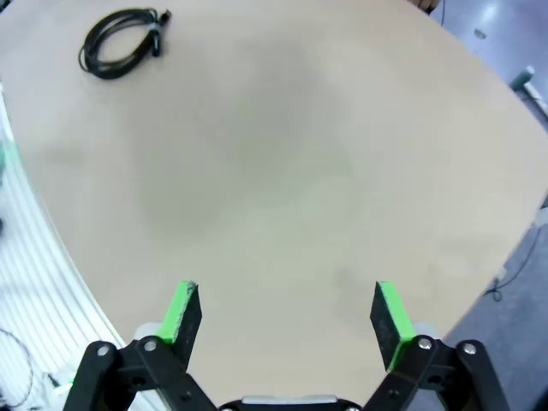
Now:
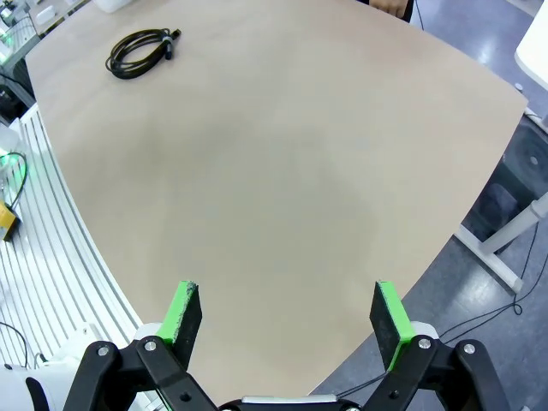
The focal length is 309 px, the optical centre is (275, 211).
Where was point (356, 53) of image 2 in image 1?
[390, 76]
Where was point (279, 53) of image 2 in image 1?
[296, 64]
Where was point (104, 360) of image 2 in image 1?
on the gripper
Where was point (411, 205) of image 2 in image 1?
[427, 290]
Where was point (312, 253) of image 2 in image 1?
[323, 336]
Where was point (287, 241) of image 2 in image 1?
[299, 323]
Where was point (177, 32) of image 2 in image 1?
[166, 16]
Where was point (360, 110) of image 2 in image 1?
[390, 164]
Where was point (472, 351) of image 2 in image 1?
on the gripper
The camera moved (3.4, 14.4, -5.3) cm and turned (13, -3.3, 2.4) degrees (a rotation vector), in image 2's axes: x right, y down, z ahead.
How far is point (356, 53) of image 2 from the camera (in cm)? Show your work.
Match in image 1: (390, 76)
Lens distortion: too large to triangulate
Estimated depth: about 41.2 cm
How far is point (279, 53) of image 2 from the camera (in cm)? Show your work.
Match in image 1: (296, 64)
Lens distortion: too large to triangulate
Estimated depth: about 43.3 cm
